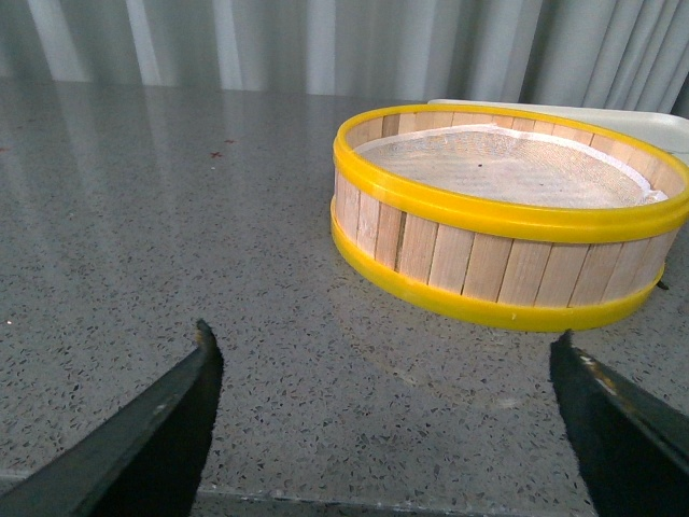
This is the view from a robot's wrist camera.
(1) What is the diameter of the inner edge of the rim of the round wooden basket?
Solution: 0.221 m.
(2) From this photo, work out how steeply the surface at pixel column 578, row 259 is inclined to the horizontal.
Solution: 90°.
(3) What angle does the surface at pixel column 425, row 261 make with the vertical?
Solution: 1°.
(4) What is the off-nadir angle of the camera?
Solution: 59°.
